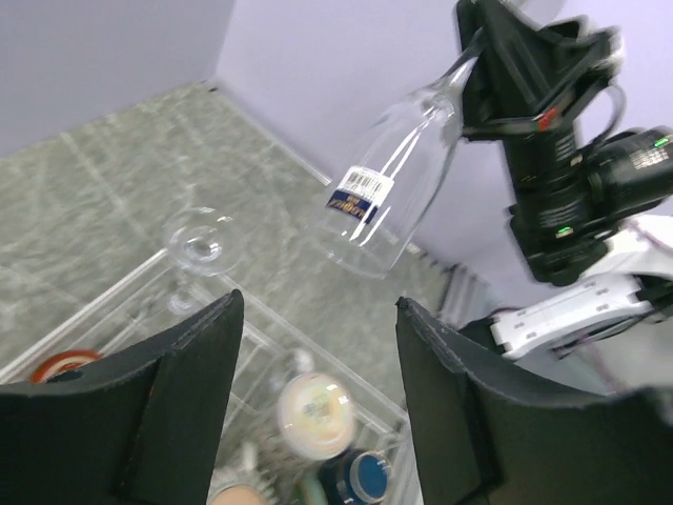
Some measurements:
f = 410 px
Compared with the fingertips, the white barcode sticker located at (355, 198) sits off to the side by 15 mm to the right.
The forward offset of the white barcode sticker located at (355, 198) from the gripper's fingertips along the approach axis is 66 mm.
